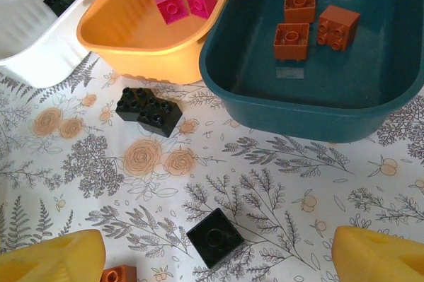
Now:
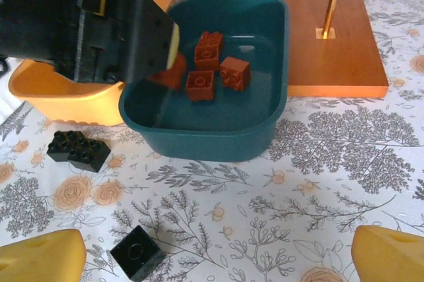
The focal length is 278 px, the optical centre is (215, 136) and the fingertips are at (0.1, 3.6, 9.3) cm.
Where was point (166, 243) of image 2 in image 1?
[246, 229]
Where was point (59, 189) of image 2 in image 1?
[128, 152]
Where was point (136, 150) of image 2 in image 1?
[211, 115]
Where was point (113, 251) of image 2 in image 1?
[190, 233]
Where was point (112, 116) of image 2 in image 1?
[185, 74]
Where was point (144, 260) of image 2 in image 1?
[225, 250]
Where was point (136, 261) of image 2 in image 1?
[215, 249]
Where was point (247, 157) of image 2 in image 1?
[350, 139]
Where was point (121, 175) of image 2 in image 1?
[194, 143]
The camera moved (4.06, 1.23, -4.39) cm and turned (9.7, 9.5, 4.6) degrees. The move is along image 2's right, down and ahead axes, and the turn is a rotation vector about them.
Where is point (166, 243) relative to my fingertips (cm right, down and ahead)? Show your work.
Match in image 1: (246, 229)
Lens distortion: small
Corrected for the turn = (246, 229) rotated by (-9.7, -9.5, -4.6) degrees = (210, 283)
Shift in x = 210 - 166 = 44 px
Pixels from centre = 210 - 215 = -5 px
Depth = (focal length · move right - pixels from centre · move ahead) / shift = (278 · 4.06 - (-5) · (-4.39)) / 44 = (1128.68 - 21.95) / 44 = 1106.73 / 44 = 25.2 cm
Right of the camera = (x - centre x) · depth / focal length = (166 - 215) · 25.2 / 278 = -4.4 cm
Down from the camera = (y - centre y) · depth / focal length = (243 - 136) · 25.2 / 278 = 9.7 cm
Offset = (right, down, depth) - fingertips = (-4.4, 9.7, 25.2) - (0.1, 3.6, 9.3) = (-4.5, 6.1, 15.9) cm
Between the fingers? no
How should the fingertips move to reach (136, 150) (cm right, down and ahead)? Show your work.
Match in image 1: (211, 115)
Lens distortion: small
Corrected for the turn = (211, 115) rotated by (-9.7, -9.5, -4.6) degrees = (164, 165)
Shift in x = 164 - 136 = 28 px
Pixels from centre = 164 - 215 = -51 px
Depth = (focal length · move right - pixels from centre · move ahead) / shift = (278 · 4.06 - (-51) · (-4.39)) / 28 = (1128.68 - 223.89) / 28 = 904.79 / 28 = 32.3 cm
Right of the camera = (x - centre x) · depth / focal length = (136 - 215) · 32.3 / 278 = -9.2 cm
Down from the camera = (y - centre y) · depth / focal length = (150 - 136) · 32.3 / 278 = 1.6 cm
Offset = (right, down, depth) - fingertips = (-9.2, 1.6, 32.3) - (0.1, 3.6, 9.3) = (-9.3, -2.0, 23.0) cm
Between the fingers? no
